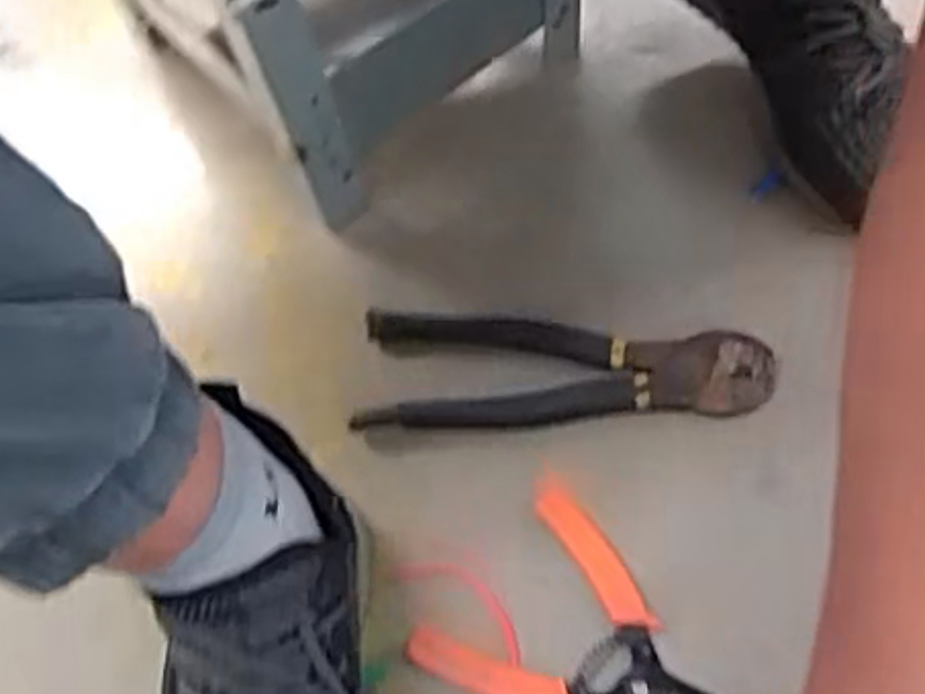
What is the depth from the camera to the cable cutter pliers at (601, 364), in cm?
61.7
